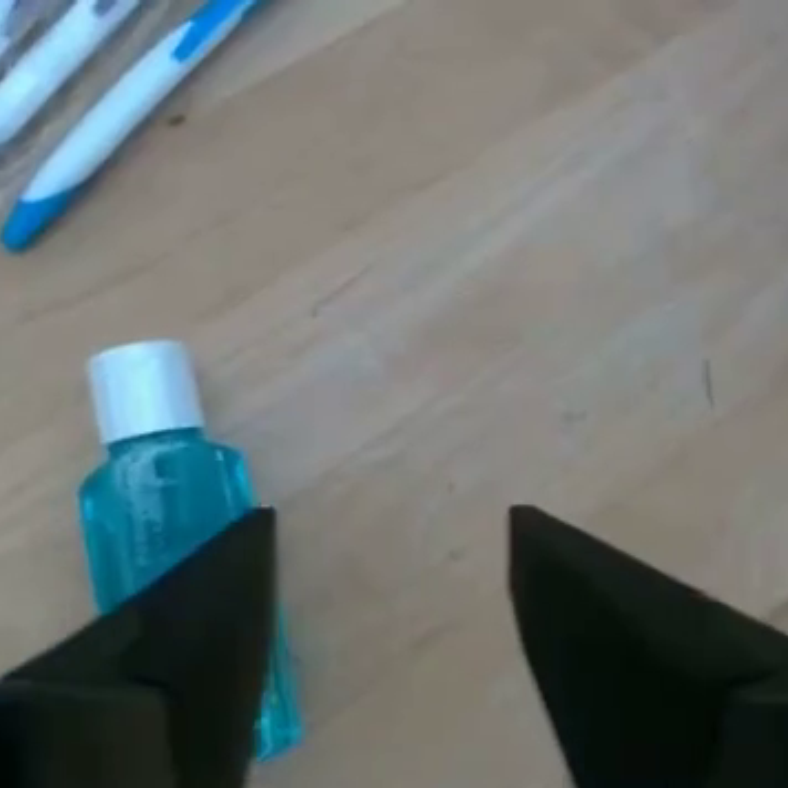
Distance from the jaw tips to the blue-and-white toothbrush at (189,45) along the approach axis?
10.0 cm
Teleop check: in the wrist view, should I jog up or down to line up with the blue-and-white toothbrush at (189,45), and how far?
up by 7.9 cm
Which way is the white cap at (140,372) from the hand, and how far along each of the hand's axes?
left by 4.7 cm, up by 1.2 cm, forward by 4.3 cm
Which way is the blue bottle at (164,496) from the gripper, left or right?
left
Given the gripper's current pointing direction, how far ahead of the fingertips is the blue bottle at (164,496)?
3.1 cm
